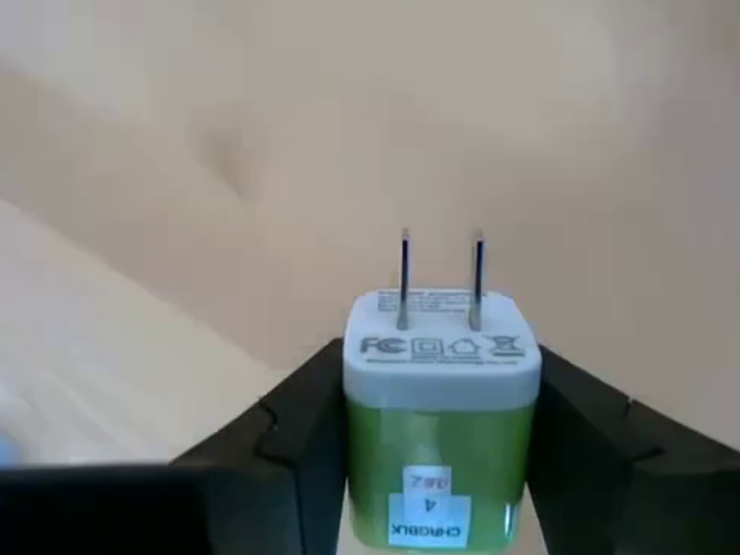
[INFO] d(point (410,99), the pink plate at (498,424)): Can't see any pink plate.
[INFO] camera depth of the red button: No red button visible.
[INFO] green charger pixel: (440,404)
[INFO] camera depth of point (529,47): 135 mm.
